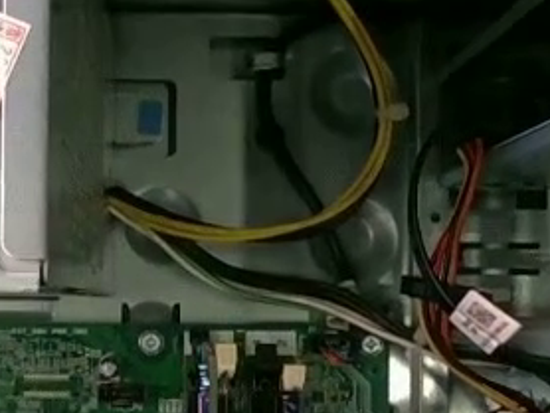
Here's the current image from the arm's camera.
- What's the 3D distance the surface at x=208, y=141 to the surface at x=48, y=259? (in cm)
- 16.1 cm
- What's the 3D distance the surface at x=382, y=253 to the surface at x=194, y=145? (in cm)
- 7.4 cm
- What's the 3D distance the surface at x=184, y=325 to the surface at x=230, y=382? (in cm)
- 2.4 cm
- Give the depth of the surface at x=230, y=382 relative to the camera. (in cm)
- 24.8 cm
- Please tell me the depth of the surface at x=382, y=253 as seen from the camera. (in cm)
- 27.7 cm
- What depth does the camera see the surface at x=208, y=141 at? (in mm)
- 274 mm
